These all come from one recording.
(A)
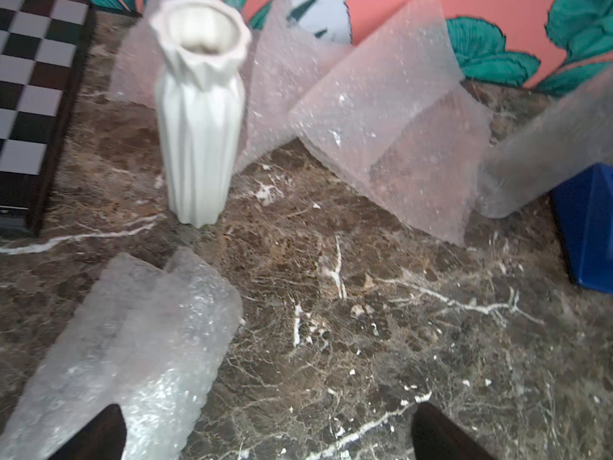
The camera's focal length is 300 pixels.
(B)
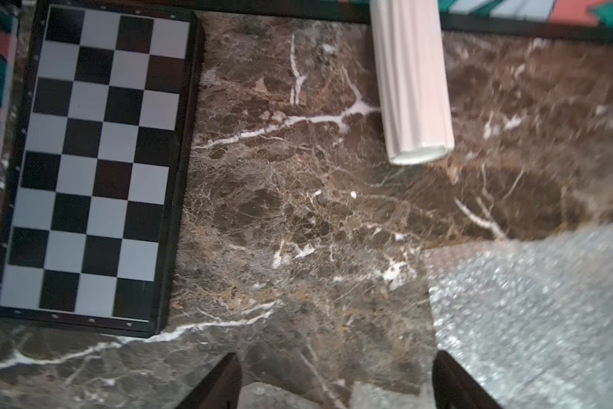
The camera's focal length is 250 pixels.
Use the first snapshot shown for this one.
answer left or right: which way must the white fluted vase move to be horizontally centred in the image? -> right
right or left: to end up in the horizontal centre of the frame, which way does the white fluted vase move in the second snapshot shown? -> left
